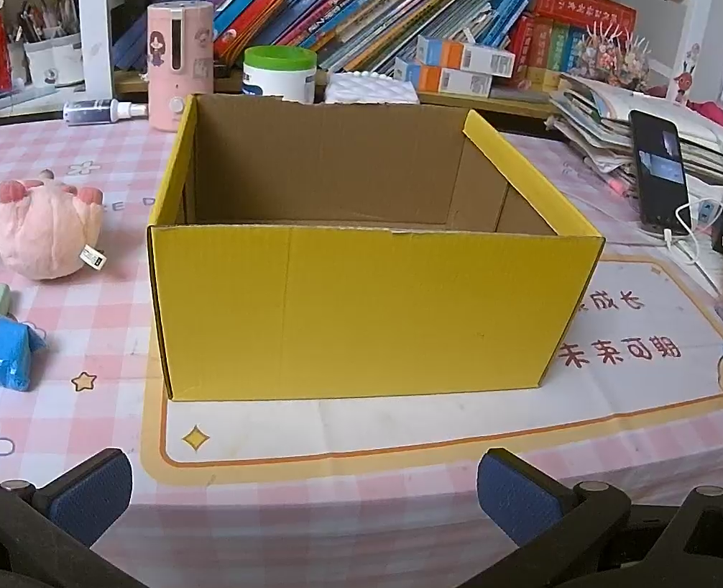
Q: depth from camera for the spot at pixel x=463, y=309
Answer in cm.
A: About 28.0 cm.
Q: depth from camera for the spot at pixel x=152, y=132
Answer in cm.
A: About 61.6 cm.
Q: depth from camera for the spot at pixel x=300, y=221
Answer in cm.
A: About 46.4 cm.
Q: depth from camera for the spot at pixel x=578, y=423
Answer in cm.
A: About 32.7 cm.
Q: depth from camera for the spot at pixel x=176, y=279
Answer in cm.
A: About 24.0 cm.
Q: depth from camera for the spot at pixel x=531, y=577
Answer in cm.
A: About 6.3 cm.
